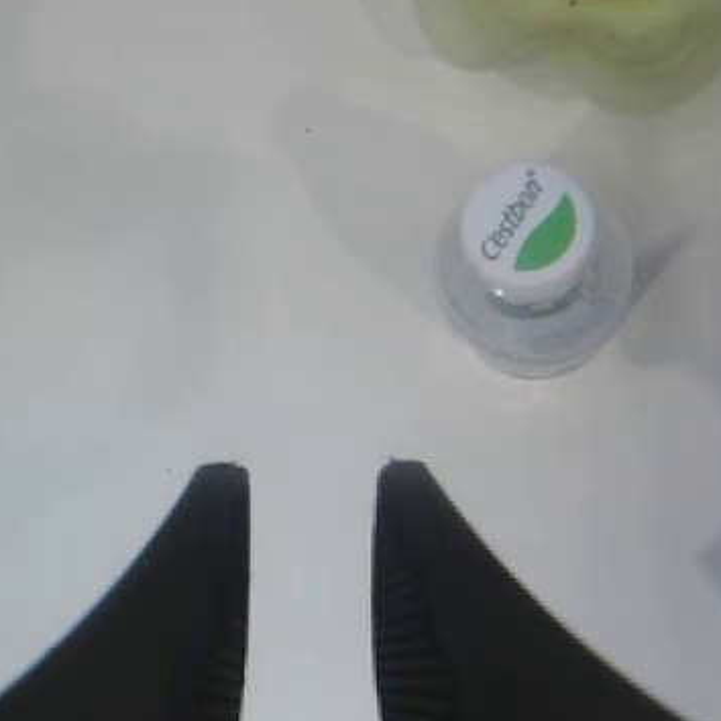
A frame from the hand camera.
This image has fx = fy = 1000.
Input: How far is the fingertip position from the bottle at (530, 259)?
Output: Right now, the bottle at (530, 259) is 135 mm from the gripper tips.
